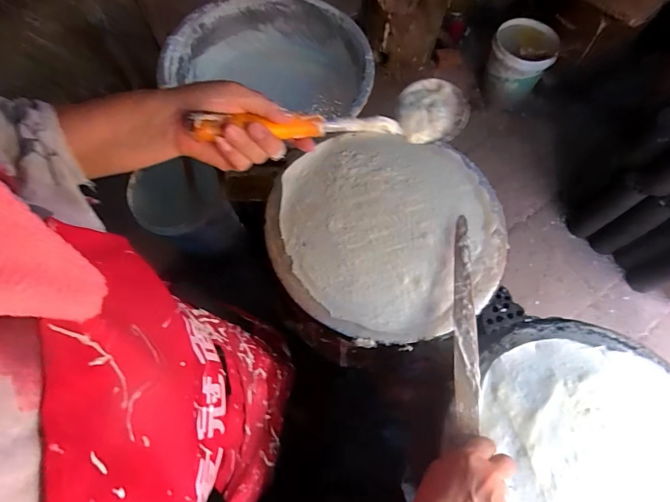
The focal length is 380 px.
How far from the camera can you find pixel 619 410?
471mm

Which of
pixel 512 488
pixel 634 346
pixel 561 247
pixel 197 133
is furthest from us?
pixel 561 247

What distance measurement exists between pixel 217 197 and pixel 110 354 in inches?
35.85

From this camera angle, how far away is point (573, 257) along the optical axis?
60.30 inches

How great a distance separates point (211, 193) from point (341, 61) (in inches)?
20.31

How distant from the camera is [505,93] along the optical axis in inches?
69.11

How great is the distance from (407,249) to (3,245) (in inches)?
18.36

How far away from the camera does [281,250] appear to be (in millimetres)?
567

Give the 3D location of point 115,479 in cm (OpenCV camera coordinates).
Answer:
(-12.6, 13.2, 22.2)

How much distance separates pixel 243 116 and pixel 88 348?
237mm

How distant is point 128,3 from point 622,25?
182.9 centimetres

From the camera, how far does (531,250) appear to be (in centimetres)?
148.0

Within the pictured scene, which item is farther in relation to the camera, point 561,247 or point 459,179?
point 561,247

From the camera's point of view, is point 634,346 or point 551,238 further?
point 551,238

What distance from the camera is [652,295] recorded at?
1420 mm

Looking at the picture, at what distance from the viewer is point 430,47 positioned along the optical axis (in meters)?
1.993

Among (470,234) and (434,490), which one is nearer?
(434,490)

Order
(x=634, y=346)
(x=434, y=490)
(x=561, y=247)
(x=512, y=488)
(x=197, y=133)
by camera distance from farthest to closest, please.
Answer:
(x=561, y=247)
(x=634, y=346)
(x=512, y=488)
(x=434, y=490)
(x=197, y=133)

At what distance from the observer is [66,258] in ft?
0.702

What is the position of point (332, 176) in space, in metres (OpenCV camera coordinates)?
(-0.002, -0.121, 0.617)

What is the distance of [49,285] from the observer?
7.68 inches

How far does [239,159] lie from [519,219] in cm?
148.0

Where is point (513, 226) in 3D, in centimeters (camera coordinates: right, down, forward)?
(73.7, -10.0, 153.9)
